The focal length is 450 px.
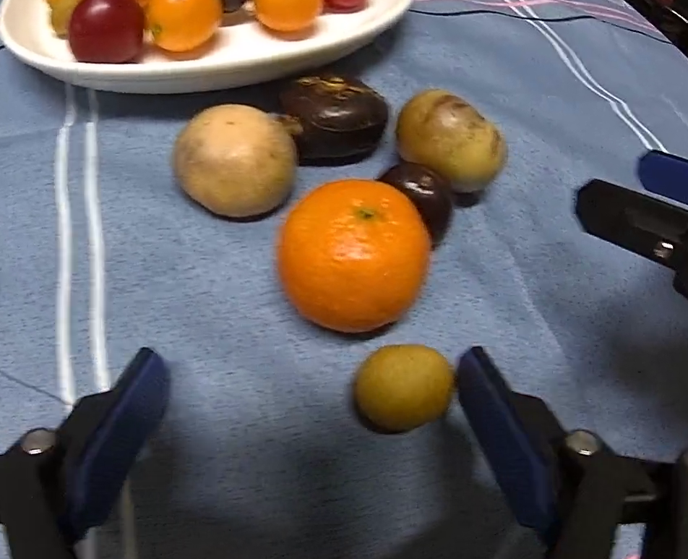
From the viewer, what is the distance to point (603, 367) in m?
0.147

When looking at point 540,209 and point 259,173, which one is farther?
point 540,209

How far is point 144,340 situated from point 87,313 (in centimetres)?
2.3

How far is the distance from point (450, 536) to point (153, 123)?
19.3cm

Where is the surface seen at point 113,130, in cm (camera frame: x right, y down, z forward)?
(-10.0, -6.4, 16.7)

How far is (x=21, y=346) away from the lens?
12.0cm

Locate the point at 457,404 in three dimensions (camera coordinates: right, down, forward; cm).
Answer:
(3.6, 4.0, 13.5)

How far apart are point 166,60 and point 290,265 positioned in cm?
14.4

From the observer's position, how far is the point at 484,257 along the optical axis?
16.4 cm

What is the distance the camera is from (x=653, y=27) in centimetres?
33.9

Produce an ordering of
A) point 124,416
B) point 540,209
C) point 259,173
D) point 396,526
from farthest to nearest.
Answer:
point 540,209, point 259,173, point 396,526, point 124,416

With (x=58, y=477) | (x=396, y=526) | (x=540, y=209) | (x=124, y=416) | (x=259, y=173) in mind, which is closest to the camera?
(x=58, y=477)

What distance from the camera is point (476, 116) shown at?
149 millimetres

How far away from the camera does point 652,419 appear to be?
0.135m

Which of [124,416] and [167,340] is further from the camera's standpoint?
[167,340]

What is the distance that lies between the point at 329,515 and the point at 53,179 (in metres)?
0.162

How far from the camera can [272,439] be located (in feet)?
0.402

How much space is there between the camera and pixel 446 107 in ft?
0.487

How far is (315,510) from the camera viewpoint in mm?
113

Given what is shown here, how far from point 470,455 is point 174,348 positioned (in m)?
0.098

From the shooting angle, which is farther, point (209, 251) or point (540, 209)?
point (540, 209)

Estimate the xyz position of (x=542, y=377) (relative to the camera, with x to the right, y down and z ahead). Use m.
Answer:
(0.069, 0.035, 0.142)

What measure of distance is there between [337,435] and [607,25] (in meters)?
0.387
